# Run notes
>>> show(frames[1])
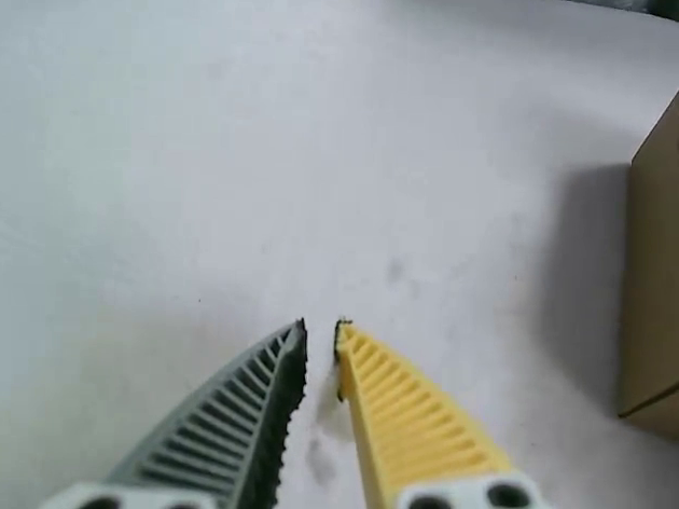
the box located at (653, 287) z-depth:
187 millimeters.
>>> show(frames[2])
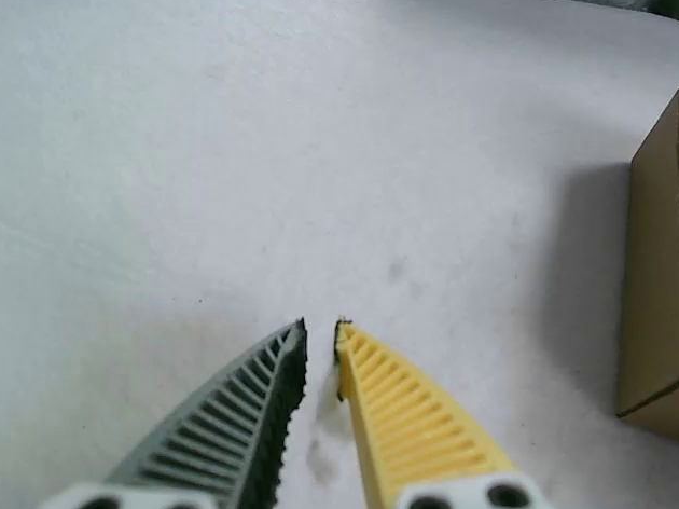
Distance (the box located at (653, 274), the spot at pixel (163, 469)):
188 millimeters.
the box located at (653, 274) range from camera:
189 millimeters.
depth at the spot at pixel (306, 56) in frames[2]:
317 millimeters.
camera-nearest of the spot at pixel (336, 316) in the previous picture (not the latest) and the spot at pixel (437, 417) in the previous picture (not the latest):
The spot at pixel (437, 417) in the previous picture (not the latest).
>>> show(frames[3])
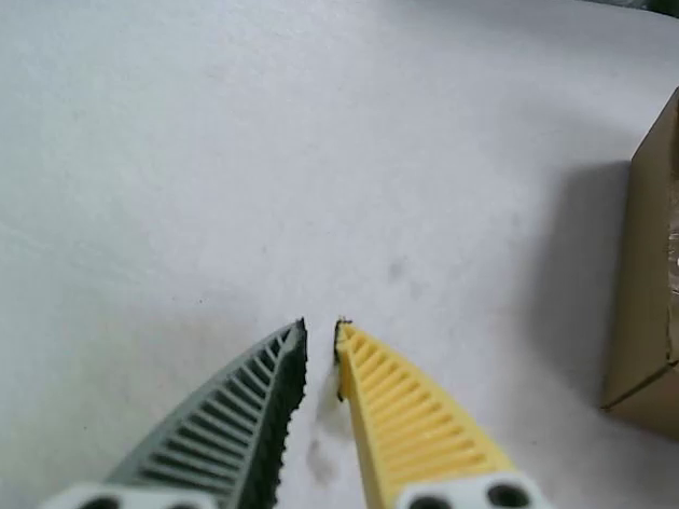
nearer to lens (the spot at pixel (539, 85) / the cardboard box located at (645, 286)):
The cardboard box located at (645, 286).
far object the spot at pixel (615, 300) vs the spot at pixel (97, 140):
The spot at pixel (97, 140).
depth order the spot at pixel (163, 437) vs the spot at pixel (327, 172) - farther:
The spot at pixel (327, 172).
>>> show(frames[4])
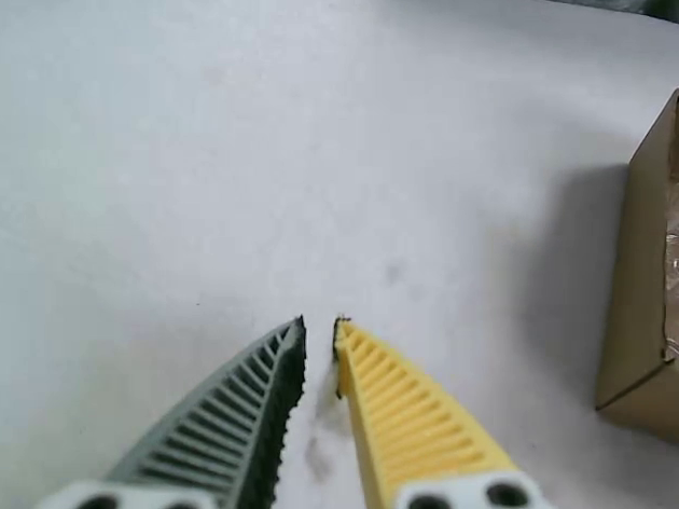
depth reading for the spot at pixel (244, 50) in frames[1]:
322 millimeters.
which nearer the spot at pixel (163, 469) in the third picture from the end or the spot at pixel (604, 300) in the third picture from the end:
The spot at pixel (163, 469) in the third picture from the end.
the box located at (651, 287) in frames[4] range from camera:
184 millimeters.
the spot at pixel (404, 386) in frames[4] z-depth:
110 millimeters.
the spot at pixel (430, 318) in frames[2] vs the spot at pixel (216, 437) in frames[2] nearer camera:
The spot at pixel (216, 437) in frames[2].
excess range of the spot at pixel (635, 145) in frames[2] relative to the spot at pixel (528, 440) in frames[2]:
84 millimeters.
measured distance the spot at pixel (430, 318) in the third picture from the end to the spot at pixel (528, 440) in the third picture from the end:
60 millimeters.
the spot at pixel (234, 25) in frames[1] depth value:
337 millimeters.
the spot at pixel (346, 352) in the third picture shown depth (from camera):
131 millimeters.
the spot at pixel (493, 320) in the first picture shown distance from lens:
212 millimeters.
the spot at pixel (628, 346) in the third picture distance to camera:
188 millimeters.
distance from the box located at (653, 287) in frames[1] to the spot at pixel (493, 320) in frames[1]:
61 millimeters.
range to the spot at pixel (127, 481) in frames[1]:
79 millimeters.
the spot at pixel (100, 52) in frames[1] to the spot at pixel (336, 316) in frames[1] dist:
248 millimeters.
